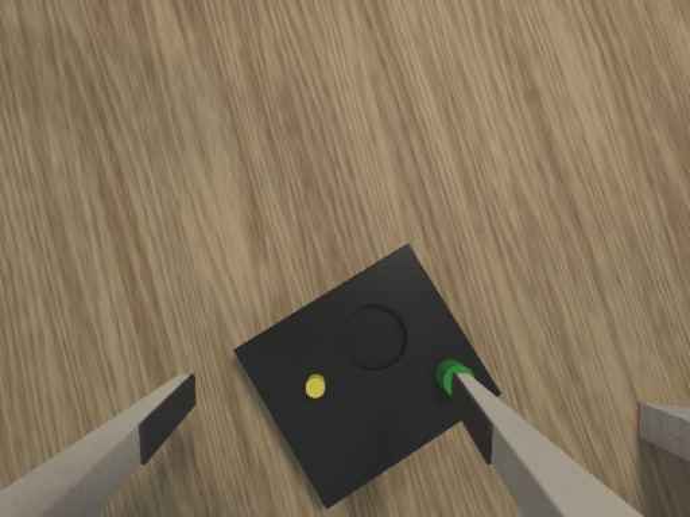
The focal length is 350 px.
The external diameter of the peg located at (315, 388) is 0.01 metres.
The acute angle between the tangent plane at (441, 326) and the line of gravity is 90°.
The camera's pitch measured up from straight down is 5°.
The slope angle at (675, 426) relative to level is 90°.
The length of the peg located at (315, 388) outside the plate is 0.01 metres.
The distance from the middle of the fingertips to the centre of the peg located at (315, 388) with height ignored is 0.02 metres.
